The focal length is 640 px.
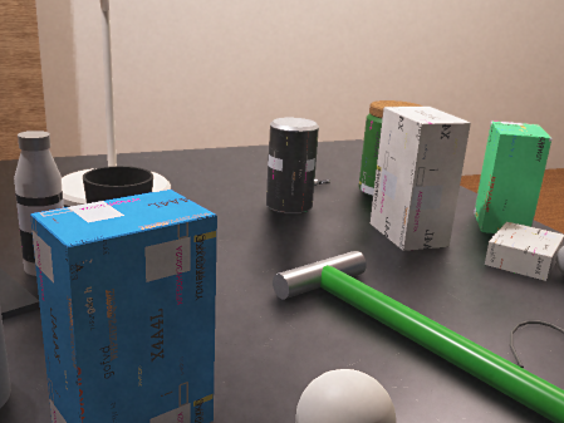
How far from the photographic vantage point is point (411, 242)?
779 millimetres

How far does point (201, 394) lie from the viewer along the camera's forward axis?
44.3 cm

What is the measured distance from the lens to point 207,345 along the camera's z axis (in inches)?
17.04

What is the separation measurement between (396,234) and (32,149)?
43.2 centimetres

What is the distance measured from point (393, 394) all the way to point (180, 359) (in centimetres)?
18.4

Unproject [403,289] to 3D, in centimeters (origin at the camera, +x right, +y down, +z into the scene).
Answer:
(13.1, 8.4, 68.2)

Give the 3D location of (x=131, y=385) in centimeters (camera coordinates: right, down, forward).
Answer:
(-9.7, 11.2, 40.1)

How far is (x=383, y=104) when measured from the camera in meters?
0.946

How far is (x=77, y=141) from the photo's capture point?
9.013 feet

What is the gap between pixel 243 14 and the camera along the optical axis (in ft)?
9.315

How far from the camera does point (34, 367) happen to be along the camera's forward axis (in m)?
0.509

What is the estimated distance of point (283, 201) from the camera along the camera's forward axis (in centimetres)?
86.8

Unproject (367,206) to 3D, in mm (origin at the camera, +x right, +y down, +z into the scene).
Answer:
(124, -7, 928)

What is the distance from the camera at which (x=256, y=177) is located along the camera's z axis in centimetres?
103.0
